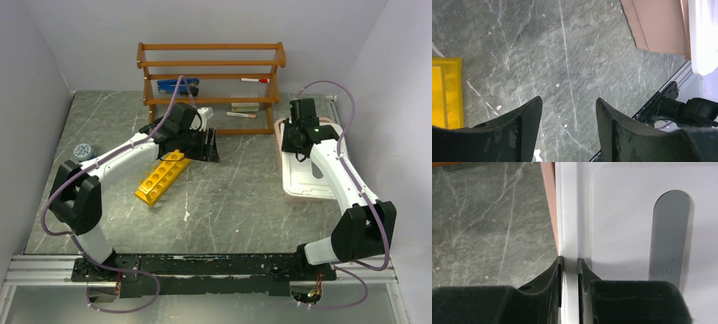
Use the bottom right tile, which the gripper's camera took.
Estimate the distance between the fingertips and the white lid @ (620,222).
(A) 3.7cm
(B) 6.3cm
(C) 10.7cm
(D) 2.2cm
B
How far forward of the tool tip is the grey handle strip @ (668,236), along the tool axis?
(A) 3.6cm
(B) 2.2cm
(C) 6.1cm
B
Which way is the grey handle strip @ (668,236) from the gripper, left or right?
(A) right
(B) left
A
